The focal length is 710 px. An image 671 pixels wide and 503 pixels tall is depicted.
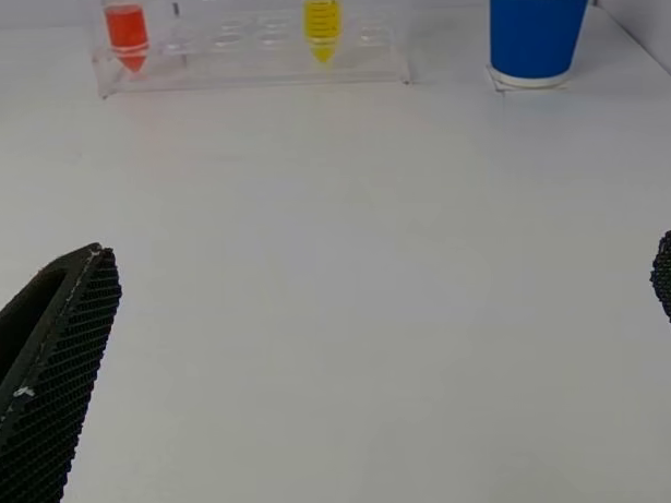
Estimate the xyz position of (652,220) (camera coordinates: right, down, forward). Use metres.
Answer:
(0.171, -0.016, 0.384)

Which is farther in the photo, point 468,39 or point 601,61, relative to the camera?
point 468,39

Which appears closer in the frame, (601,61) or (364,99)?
(364,99)

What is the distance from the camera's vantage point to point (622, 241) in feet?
1.213

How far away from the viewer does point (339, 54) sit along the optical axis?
54.5cm

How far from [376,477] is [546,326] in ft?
0.369

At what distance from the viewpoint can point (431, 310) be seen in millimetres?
330

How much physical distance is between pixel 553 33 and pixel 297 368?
32.7 cm

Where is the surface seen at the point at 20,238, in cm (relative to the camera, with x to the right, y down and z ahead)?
(-17.5, -0.7, 39.2)

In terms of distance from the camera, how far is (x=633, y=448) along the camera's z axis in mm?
261

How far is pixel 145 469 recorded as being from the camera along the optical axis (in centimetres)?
26.1

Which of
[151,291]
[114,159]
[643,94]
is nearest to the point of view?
[151,291]

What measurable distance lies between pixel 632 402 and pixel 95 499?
0.209 metres

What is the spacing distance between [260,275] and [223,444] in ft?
0.350

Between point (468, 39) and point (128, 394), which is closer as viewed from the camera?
point (128, 394)

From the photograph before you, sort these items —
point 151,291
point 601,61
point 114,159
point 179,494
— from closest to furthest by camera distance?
point 179,494 < point 151,291 < point 114,159 < point 601,61

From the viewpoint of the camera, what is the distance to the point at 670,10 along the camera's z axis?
21.26 inches

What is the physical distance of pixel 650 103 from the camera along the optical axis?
502 mm

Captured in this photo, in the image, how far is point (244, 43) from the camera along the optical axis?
1.794 feet

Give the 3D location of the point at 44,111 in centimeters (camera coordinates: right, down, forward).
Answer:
(-21.5, -10.2, 52.7)

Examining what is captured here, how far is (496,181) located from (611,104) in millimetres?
140

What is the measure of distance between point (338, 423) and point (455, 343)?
2.66 inches

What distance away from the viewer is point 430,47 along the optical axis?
60.4 centimetres
